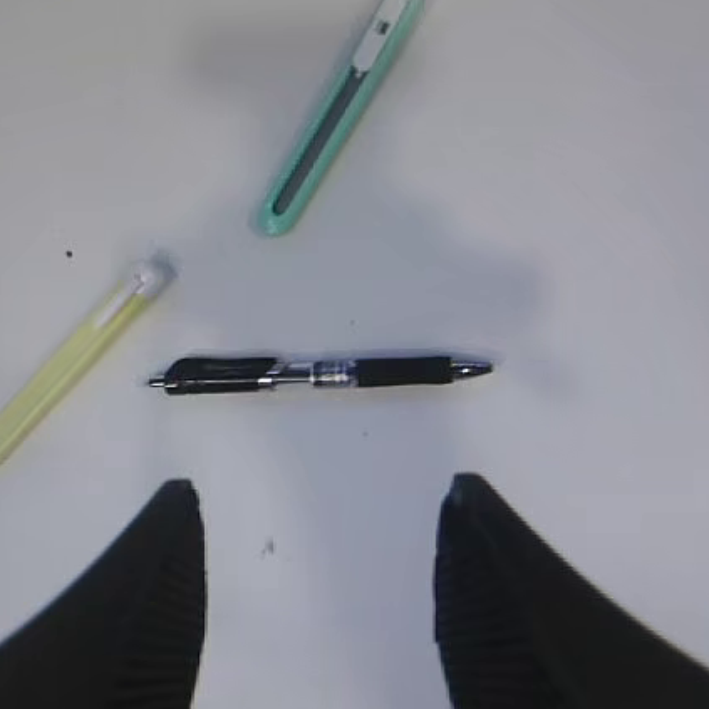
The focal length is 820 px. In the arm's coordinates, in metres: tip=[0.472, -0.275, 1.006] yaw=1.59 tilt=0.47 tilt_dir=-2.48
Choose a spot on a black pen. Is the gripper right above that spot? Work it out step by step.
Black pen: at (319, 372)
Spot straight below the gripper: (456, 363)
Offset right in the image ≈ -0.055 m
Offset up in the image ≈ -0.005 m
Image right, in the arm's axes = (cos(yaw), sin(yaw)) = (cos(1.59), sin(1.59)) = (-0.019, 1.000)
Image up, in the arm's axes = (-sin(yaw), cos(yaw)) = (-1.000, -0.019)
Move = offset right × image right + offset up × image up = -0.055 × (-0.019, 1.000) + (-0.005) × (-1.000, -0.019) = (0.006, -0.055) m
Goal = tip + move = (0.472, -0.275) + (0.006, -0.055) = (0.478, -0.330) m
Distance to move = √(0.006² + (-0.055)²) = 0.055 m
Lined up (within 0.02 m)? 0.055 ≥ 0.02, so no
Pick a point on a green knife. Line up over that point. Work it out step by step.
Green knife: at (344, 99)
Spot straight below the gripper: (456, 363)
Offset right in the image ≈ -0.048 m
Offset up in the image ≈ 0.107 m
Image right, in the arm's axes = (cos(yaw), sin(yaw)) = (cos(1.59), sin(1.59)) = (-0.019, 1.000)
Image up, in the arm's axes = (-sin(yaw), cos(yaw)) = (-1.000, -0.019)
Move = offset right × image right + offset up × image up = -0.048 × (-0.019, 1.000) + 0.107 × (-1.000, -0.019) = (-0.106, -0.050) m
Goal = tip + move = (0.472, -0.275) + (-0.106, -0.050) = (0.366, -0.325) m
Distance to move = √((-0.106)² + (-0.050)²) = 0.117 m
Lined up before the move (within 0.02 m)? 0.117 ≥ 0.02, so no
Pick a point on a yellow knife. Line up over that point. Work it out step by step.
Yellow knife: at (61, 372)
Spot straight below the gripper: (456, 363)
Offset right in the image ≈ -0.173 m
Offset up in the image ≈ -0.009 m
Image right, in the arm's axes = (cos(yaw), sin(yaw)) = (cos(1.59), sin(1.59)) = (-0.019, 1.000)
Image up, in the arm's axes = (-sin(yaw), cos(yaw)) = (-1.000, -0.019)
Move = offset right × image right + offset up × image up = -0.173 × (-0.019, 1.000) + (-0.009) × (-1.000, -0.019) = (0.012, -0.173) m
Goal = tip + move = (0.472, -0.275) + (0.012, -0.173) = (0.484, -0.448) m
Distance to move = √(0.012² + (-0.173)²) = 0.173 m
Lined up before the move (within 0.02 m)? 0.173 ≥ 0.02, so no
